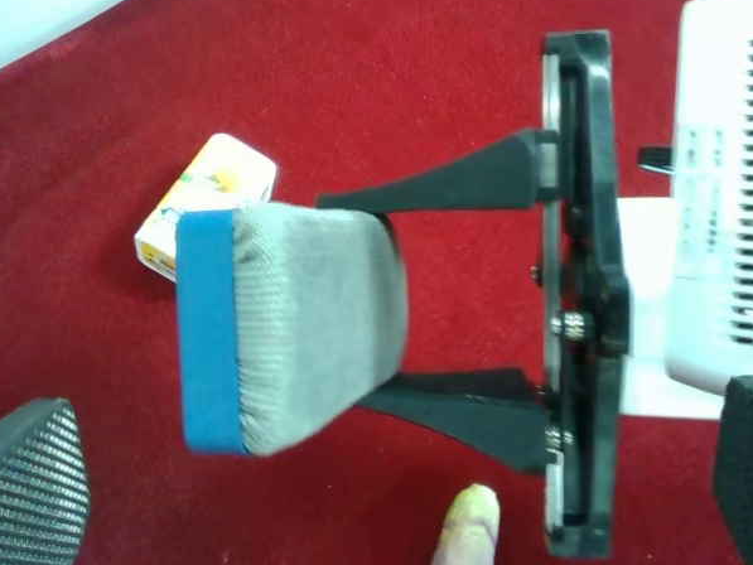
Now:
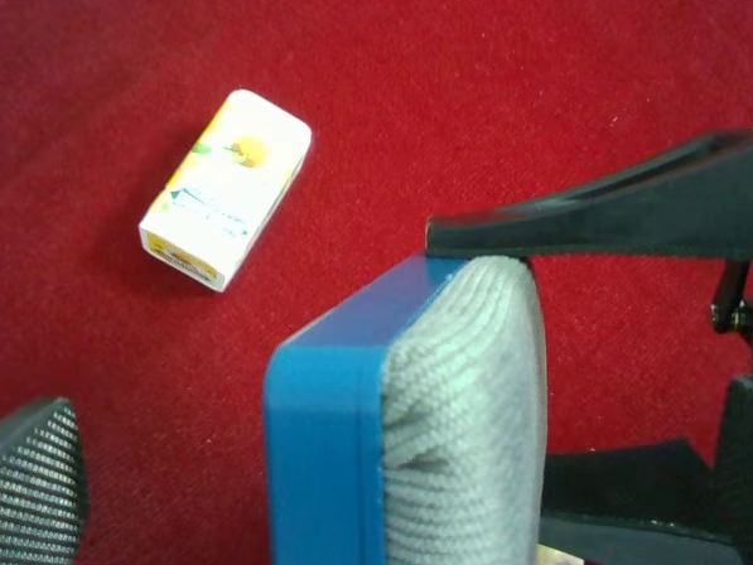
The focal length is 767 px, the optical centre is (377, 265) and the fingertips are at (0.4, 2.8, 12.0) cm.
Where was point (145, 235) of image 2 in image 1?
[139, 244]
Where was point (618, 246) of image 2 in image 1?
[431, 205]
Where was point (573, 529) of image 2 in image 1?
[417, 404]
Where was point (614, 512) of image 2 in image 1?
[445, 392]
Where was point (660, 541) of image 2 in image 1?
[471, 407]
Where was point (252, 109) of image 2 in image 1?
[229, 147]
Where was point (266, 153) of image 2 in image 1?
[238, 182]
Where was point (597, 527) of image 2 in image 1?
[432, 402]
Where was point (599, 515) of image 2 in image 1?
[433, 393]
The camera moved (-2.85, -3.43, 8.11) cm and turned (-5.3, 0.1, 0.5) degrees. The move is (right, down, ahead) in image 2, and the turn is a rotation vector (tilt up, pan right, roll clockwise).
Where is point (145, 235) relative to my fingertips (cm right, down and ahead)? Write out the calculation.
Same point in image 1: (139, 244)
Lens distortion: small
Without the rotation = (139, 244) rotated by (5.3, -0.1, -0.5) degrees = (135, 175)
Parallax in y = 175 − 235 = -60 px
Pixels from centre = 175 − 265 = -90 px
Depth = (focal length × move down − pixels from centre × move ahead) / parallax = (767 × (-3.43) − (-90) × 8.11) / (-60) = (-2630.81 − (-729.9)) / (-60) = -1900.91 / (-60) = 31.7 cm
Right of the camera = (x − centre x) × depth / focal length = (145 − 377) × 31.7 / 767 = -9.6 cm
Down from the camera = (y − centre y) × depth / focal length = (235 − 265) × 31.7 / 767 = -1.2 cm
Offset = (right, down, depth) − fingertips = (-9.6, -1.2, 31.7) − (0.4, 2.8, 12.0) = (-10.0, -4.0, 19.7) cm
Between the fingers? no
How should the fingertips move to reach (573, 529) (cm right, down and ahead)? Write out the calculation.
Same point in image 1: (417, 404)
Lens distortion: small
Without the rotation = (417, 404) rotated by (5.3, -0.1, -0.5) degrees = (416, 331)
Parallax in y = 331 − 529 = -198 px
Pixels from centre = 331 − 265 = 66 px
Depth = (focal length × move down − pixels from centre × move ahead) / parallax = (767 × (-3.43) − 66 × 8.11) / (-198) = (-2630.81 − 535.26) / (-198) = -3166.07 / (-198) = 16.0 cm
Right of the camera = (x − centre x) × depth / focal length = (573 − 377) × 16.0 / 767 = 4.1 cm
Down from the camera = (y − centre y) × depth / focal length = (529 − 265) × 16.0 / 767 = 5.5 cm
Offset = (right, down, depth) − fingertips = (4.1, 5.5, 16.0) − (0.4, 2.8, 12.0) = (3.7, 2.7, 4.0) cm
Between the fingers? no
